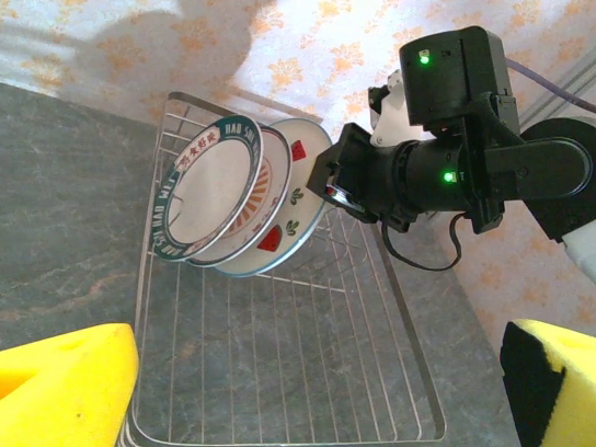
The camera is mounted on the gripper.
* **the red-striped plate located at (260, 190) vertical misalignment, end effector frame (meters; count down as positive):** 0.132
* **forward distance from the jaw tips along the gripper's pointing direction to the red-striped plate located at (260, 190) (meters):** 0.339
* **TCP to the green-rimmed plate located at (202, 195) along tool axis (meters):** 0.363
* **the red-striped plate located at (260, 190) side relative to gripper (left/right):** left
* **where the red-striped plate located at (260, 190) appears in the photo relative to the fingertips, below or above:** above
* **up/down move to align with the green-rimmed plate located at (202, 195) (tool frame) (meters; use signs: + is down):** 0.151
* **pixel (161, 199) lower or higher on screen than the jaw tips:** higher
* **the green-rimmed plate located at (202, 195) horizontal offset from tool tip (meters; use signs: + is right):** -0.131
